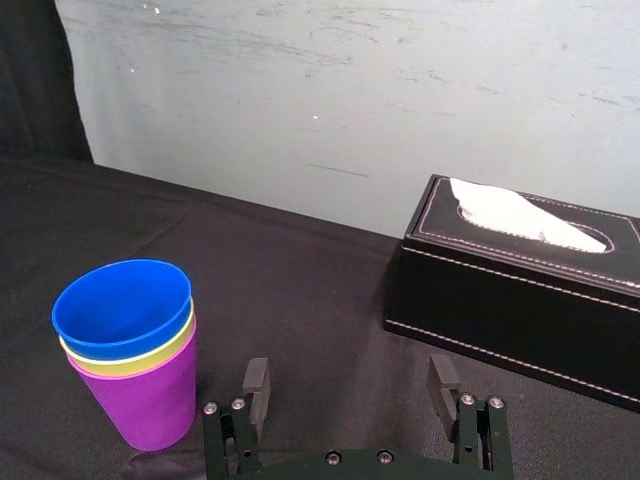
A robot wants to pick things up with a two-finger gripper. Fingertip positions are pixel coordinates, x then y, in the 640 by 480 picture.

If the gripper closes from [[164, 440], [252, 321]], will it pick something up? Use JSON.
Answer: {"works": false, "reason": "misses"}

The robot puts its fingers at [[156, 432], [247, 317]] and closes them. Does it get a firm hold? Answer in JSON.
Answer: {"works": false, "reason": "slips"}

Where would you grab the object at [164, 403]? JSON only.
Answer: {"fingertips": [[44, 368], [213, 313]]}

